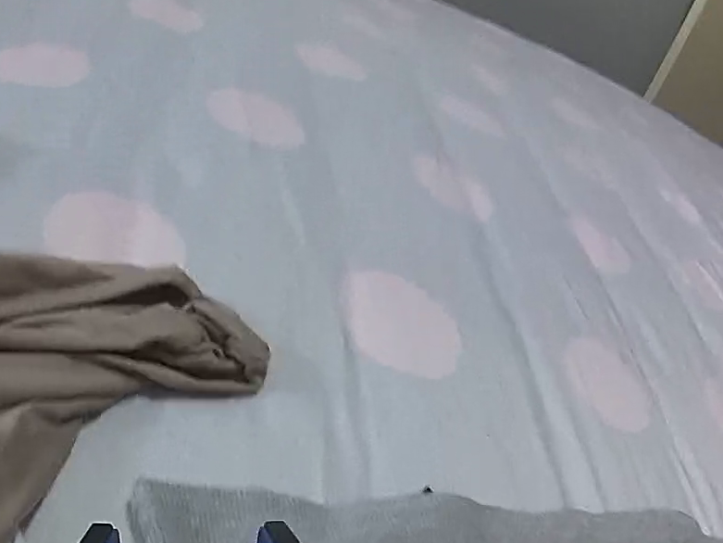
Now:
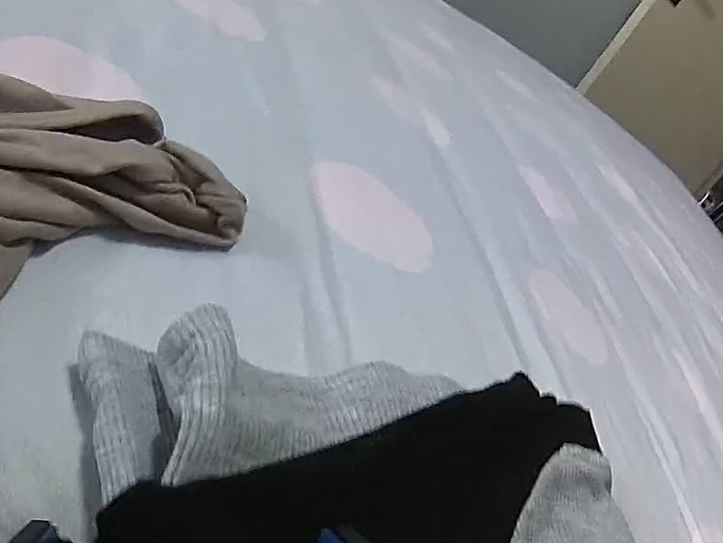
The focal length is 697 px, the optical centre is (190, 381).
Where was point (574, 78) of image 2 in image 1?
[642, 83]
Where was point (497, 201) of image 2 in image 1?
[540, 270]
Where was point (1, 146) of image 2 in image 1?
[51, 335]
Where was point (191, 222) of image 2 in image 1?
[220, 374]
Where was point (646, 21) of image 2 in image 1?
[708, 9]
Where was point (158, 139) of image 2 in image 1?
[188, 301]
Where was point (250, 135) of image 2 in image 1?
[283, 262]
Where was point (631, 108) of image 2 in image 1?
[705, 102]
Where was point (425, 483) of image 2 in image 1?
out of view
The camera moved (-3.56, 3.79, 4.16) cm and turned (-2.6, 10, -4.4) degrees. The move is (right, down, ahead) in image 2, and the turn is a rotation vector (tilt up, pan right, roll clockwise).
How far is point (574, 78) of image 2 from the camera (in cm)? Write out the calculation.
Match in image 1: (642, 83)
Lens distortion: too large to triangulate
Depth ≈ 174.9 cm
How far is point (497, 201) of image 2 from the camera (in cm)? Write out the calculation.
Match in image 1: (540, 270)
Lens distortion: too large to triangulate
Depth ≈ 41.4 cm
